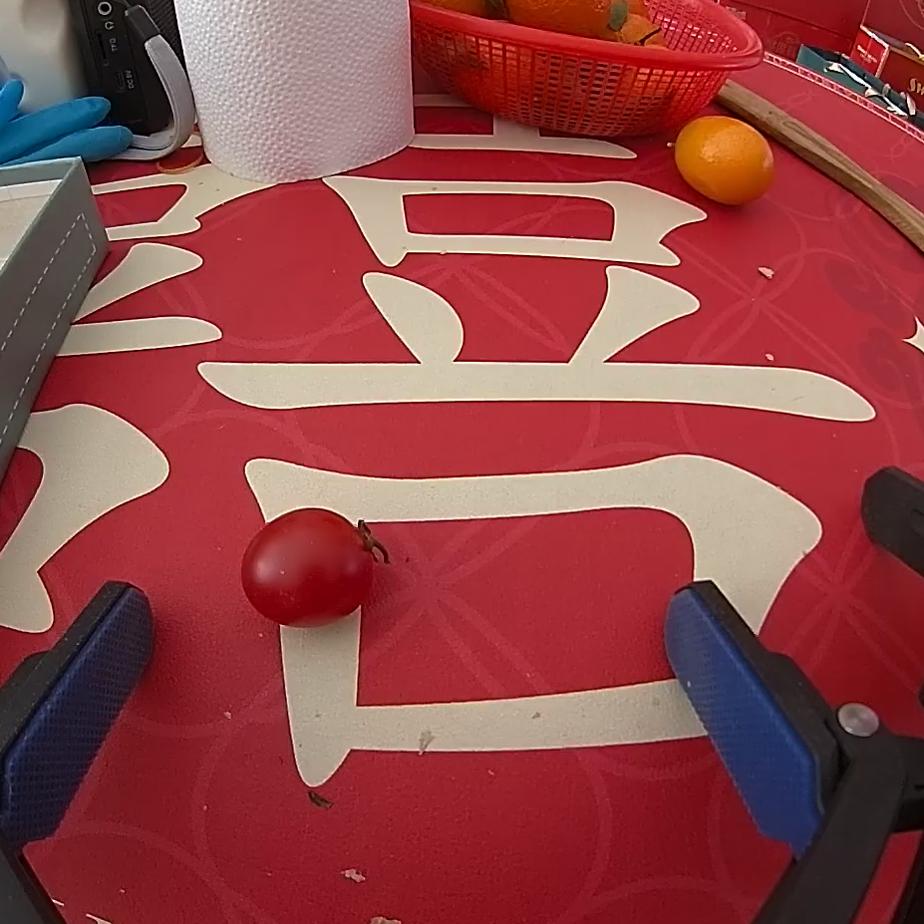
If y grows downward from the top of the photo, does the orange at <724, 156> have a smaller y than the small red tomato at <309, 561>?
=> yes
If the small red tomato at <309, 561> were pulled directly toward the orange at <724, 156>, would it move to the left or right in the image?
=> right
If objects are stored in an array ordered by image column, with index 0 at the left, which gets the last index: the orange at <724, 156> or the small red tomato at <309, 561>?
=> the orange
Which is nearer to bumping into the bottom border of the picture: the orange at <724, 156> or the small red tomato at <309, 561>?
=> the small red tomato
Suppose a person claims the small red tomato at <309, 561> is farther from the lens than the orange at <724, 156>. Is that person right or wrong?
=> wrong
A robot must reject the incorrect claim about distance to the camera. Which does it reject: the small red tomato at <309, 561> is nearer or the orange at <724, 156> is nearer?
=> the orange is nearer
